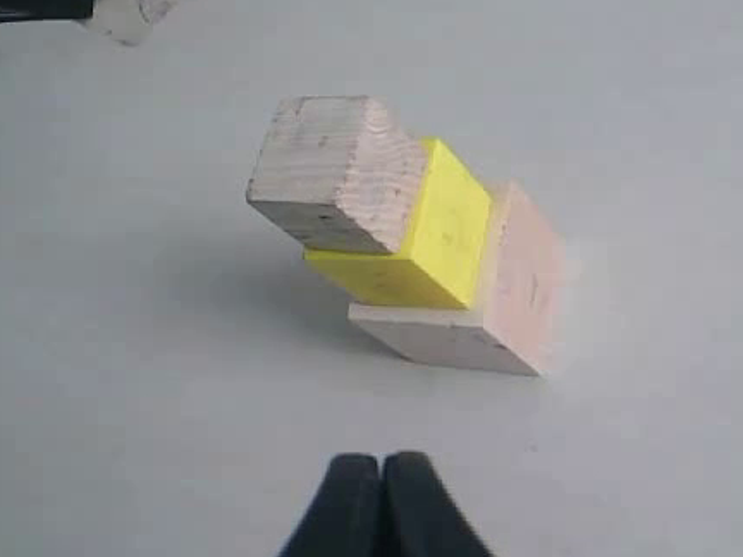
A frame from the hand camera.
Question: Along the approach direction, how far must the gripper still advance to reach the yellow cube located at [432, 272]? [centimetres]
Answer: 24.8 cm

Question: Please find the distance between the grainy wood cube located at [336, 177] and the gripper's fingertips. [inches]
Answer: 8.7 in

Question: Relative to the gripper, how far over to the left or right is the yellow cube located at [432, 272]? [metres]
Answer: 0.028 m to the right

